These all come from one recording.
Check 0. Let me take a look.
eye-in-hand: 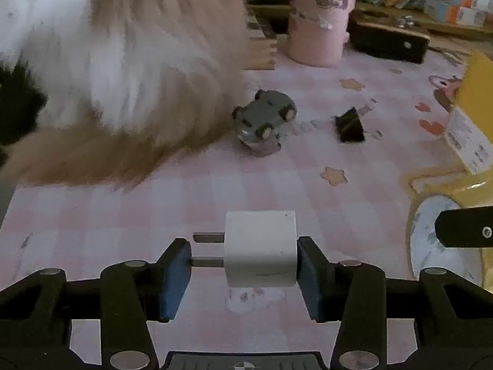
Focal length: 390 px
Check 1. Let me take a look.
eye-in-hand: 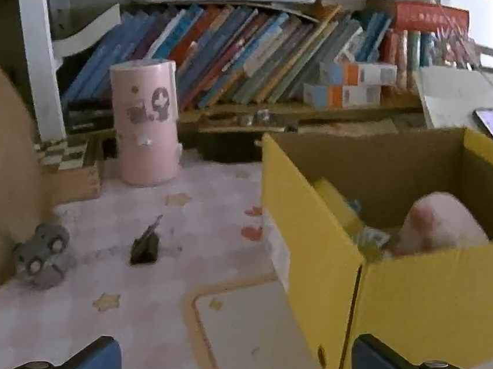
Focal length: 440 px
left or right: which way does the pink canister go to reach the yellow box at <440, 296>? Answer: right
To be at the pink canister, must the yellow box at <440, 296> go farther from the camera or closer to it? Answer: farther
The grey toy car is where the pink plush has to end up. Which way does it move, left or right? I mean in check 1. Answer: left
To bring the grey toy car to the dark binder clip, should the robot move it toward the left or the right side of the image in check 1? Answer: right
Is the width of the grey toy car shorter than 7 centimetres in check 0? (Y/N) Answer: Y
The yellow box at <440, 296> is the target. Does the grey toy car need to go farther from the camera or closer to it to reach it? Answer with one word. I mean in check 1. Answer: closer
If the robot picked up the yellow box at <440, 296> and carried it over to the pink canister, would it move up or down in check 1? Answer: up
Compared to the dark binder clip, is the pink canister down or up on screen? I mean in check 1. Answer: up
